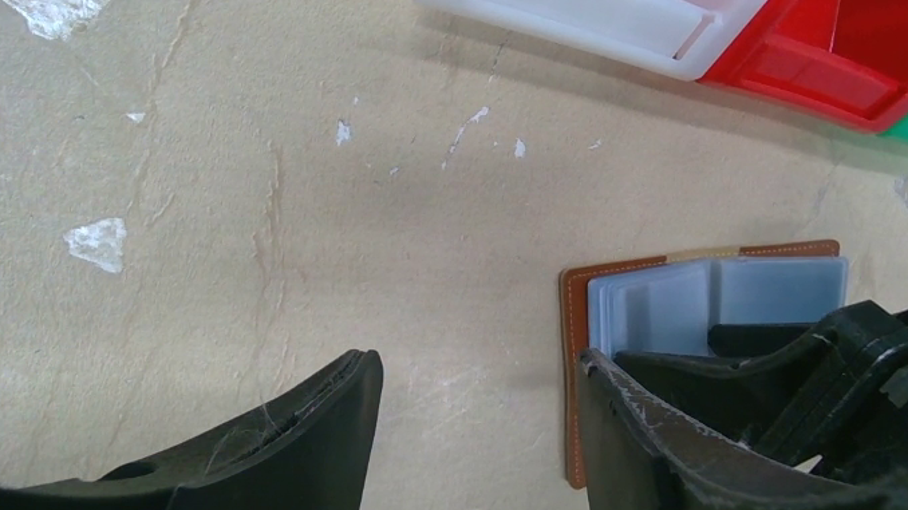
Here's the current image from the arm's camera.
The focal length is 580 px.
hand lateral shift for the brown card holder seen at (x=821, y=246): Right: 18.3 cm.
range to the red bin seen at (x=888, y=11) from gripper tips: 27.5 cm.
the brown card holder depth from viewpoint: 31.6 cm.
